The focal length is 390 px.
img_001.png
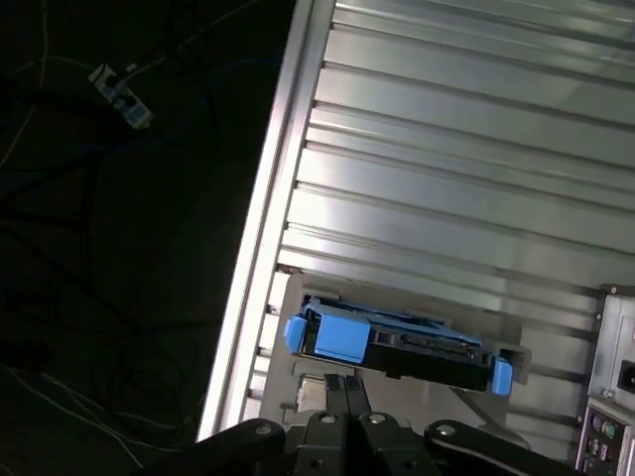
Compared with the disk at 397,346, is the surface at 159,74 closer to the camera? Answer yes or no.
no
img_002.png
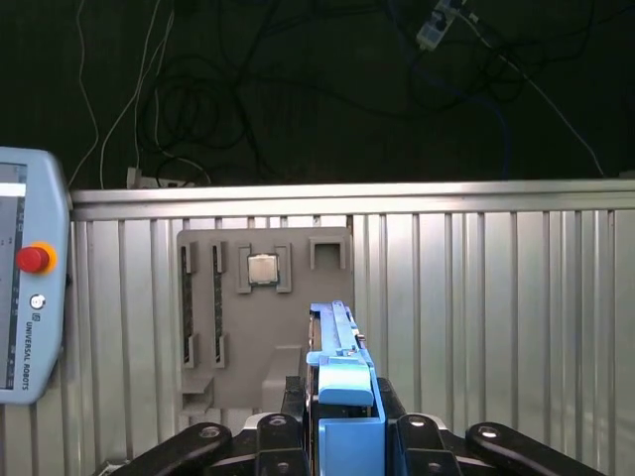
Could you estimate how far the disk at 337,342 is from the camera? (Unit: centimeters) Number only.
16.8
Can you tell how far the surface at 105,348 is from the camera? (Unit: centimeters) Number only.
47.7
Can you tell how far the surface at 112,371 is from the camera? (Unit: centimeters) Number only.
47.8
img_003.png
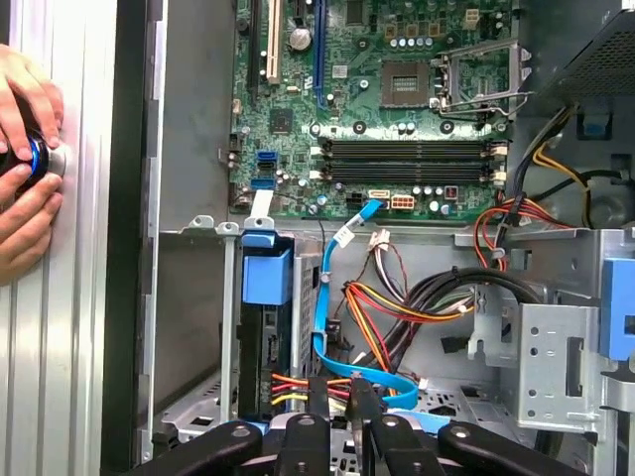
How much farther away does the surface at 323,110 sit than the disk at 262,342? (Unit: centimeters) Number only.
13.3
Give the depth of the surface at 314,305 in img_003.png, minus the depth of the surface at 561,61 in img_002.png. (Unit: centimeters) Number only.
-100.1
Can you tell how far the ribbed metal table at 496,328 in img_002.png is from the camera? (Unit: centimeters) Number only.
47.4
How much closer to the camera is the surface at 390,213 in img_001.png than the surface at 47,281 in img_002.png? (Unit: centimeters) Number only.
7.3
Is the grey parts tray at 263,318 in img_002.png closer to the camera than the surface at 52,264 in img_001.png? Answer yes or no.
yes
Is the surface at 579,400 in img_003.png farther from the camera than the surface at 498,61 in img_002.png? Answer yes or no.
no
